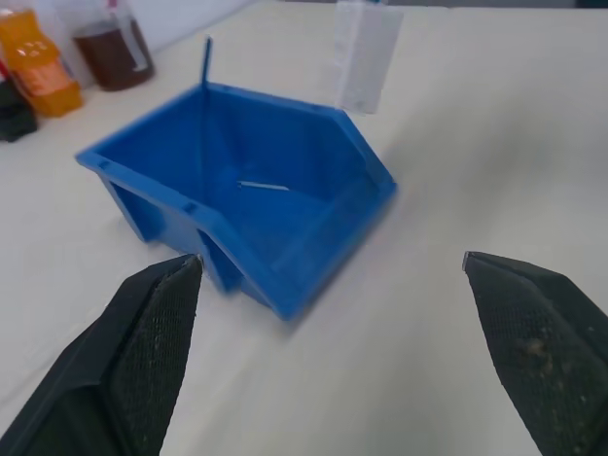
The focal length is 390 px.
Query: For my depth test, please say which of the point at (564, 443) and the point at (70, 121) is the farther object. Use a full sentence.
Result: Depth comparison of the point at (564, 443) and the point at (70, 121): the farther is the point at (70, 121).
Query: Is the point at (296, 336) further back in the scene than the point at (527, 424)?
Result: yep
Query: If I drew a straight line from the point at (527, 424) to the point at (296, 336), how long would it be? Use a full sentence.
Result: The 3D distance between the point at (527, 424) and the point at (296, 336) comes to 16.1 cm.
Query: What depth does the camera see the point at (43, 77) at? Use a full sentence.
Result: Judging by eye, the point at (43, 77) is 49.5 cm from the camera.
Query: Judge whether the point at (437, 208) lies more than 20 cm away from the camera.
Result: yep
